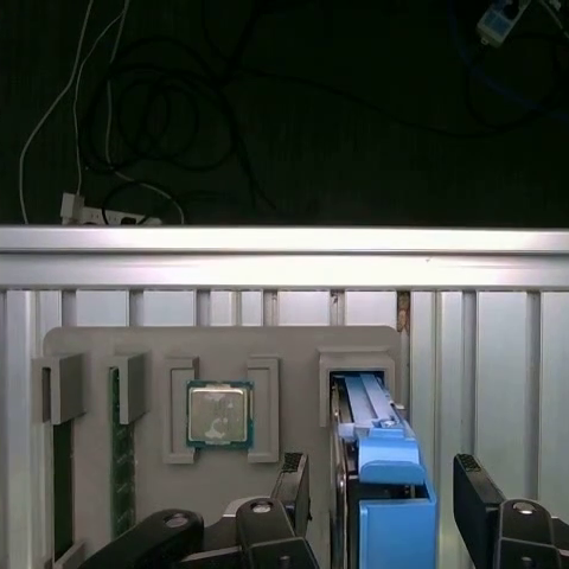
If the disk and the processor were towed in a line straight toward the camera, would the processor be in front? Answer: no
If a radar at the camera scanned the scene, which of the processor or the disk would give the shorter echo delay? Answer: the disk
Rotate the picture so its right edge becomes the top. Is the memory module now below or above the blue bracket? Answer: below
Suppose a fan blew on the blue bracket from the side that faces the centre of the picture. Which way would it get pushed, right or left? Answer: right
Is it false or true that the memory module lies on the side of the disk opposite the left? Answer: false
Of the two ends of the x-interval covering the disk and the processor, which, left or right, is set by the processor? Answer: left
